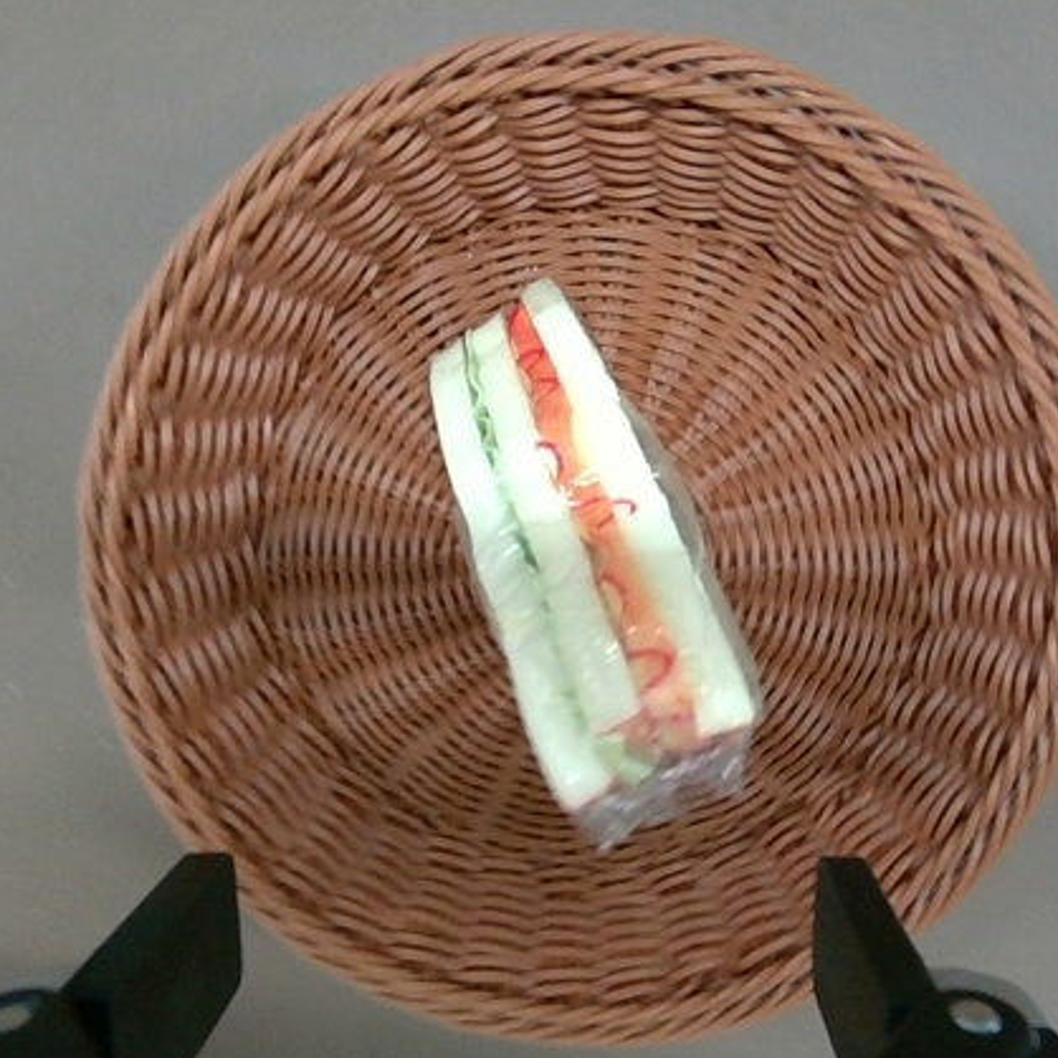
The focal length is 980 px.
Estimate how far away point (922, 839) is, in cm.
29.4
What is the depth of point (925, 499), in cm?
31.4
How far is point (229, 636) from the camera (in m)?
0.31
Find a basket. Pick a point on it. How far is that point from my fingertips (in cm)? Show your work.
Where the fingertips would meet: pixel (534, 872), depth ≈ 16.3 cm
Basket: pixel (839, 342), depth ≈ 30.7 cm
Ahead = object depth − fingertip depth = 30.7 − 16.3 = 14.4 cm
Right of the fingertips ≈ 8.5 cm
Down from the fingertips ≈ -12.0 cm
Total distance = √(ahead² + right² + down²) = √(14.4² + 8.5² + (-12.0)²) = 20.6 cm
